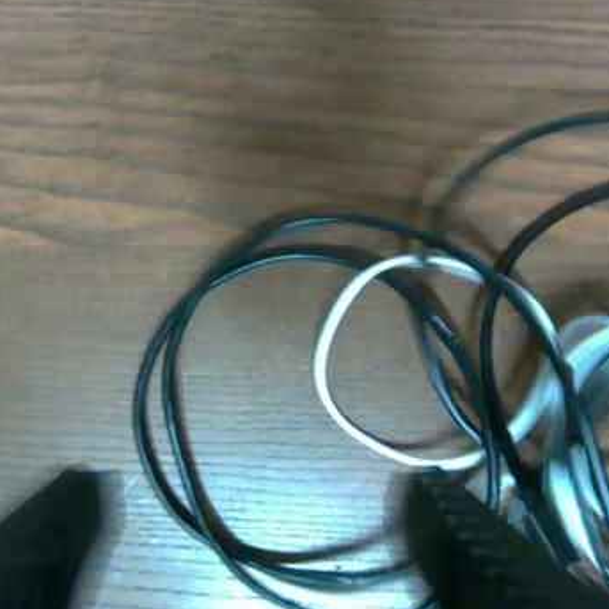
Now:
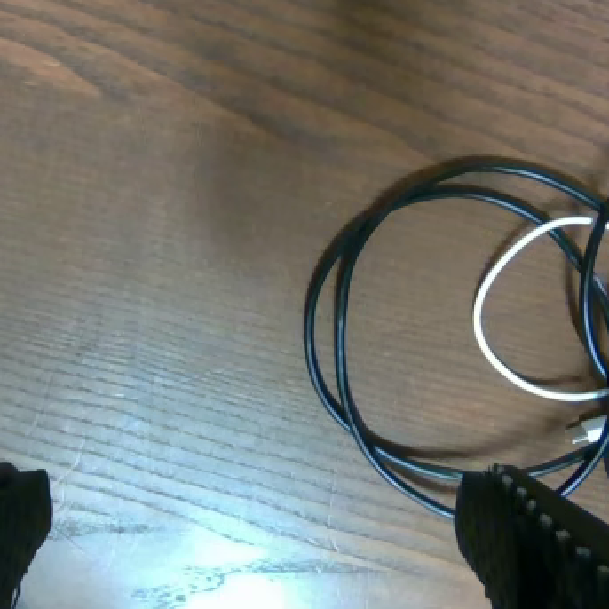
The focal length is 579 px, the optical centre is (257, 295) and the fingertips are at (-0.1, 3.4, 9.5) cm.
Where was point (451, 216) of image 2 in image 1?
[270, 282]
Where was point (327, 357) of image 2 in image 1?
[169, 467]
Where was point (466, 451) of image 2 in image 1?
[352, 543]
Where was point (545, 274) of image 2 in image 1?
[391, 322]
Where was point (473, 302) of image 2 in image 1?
[313, 374]
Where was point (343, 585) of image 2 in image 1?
out of view
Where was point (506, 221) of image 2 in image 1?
[331, 274]
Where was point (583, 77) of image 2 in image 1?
[380, 102]
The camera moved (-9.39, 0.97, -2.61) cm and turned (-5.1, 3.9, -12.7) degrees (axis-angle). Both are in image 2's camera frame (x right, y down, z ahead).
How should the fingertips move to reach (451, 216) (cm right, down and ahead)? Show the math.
Match in image 1: (270, 282)
Lens distortion: small
Corrected for the turn = (270, 282) rotated by (5.1, -3.9, 12.7) degrees = (239, 229)
Shift in x = 239 - 451 = -212 px
Pixels from centre = 239 - 257 = -18 px
Depth = (focal length * move right - pixels from centre * move ahead) / shift = (579 * (-9.39) - (-18) * (-2.61)) / (-212) = (-5436.81 - 46.98) / (-212) = -5483.79 / (-212) = 25.9 cm
Right of the camera = (x - centre x) * depth / focal length = (451 - 257) * 25.9 / 579 = 8.7 cm
Down from the camera = (y - centre y) * depth / focal length = (216 - 295) * 25.9 / 579 = -3.5 cm
From the fingertips = (right, down, depth) - fingertips = (8.7, -3.5, 25.9) - (-0.1, 3.4, 9.5) = (8.8, -6.9, 16.4) cm
Between the fingers? no
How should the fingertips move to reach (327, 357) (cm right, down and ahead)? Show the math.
Match in image 1: (169, 467)
Lens distortion: small
Corrected for the turn = (169, 467) rotated by (5.1, -3.9, 12.7) degrees = (101, 387)
Shift in x = 101 - 327 = -226 px
Pixels from centre = 101 - 257 = -156 px
Depth = (focal length * move right - pixels from centre * move ahead) / shift = (579 * (-9.39) - (-156) * (-2.61)) / (-226) = (-5436.81 - 407.16) / (-226) = -5843.97 / (-226) = 25.9 cm
Right of the camera = (x - centre x) * depth / focal length = (327 - 257) * 25.9 / 579 = 3.1 cm
Down from the camera = (y - centre y) * depth / focal length = (357 - 295) * 25.9 / 579 = 2.8 cm
From the fingertips = (right, down, depth) - fingertips = (3.1, 2.8, 25.9) - (-0.1, 3.4, 9.5) = (3.2, -0.6, 16.4) cm
Between the fingers? no
